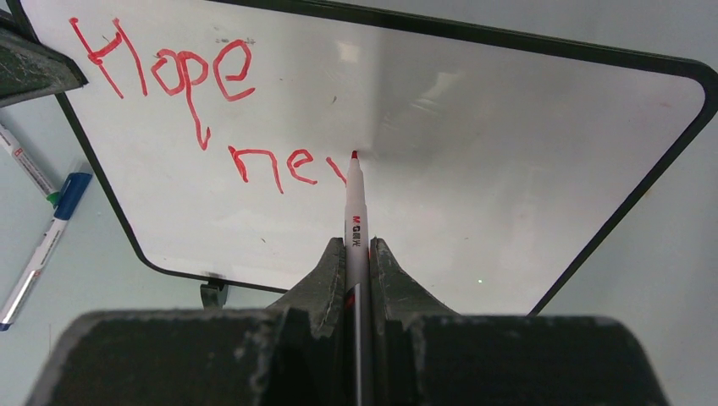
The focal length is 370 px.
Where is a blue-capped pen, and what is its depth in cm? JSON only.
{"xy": [78, 179], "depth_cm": 30.0}
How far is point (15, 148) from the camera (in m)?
0.301
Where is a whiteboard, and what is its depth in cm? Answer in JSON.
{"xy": [516, 131], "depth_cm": 16.9}
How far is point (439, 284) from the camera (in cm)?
25.8
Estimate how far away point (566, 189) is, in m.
0.188
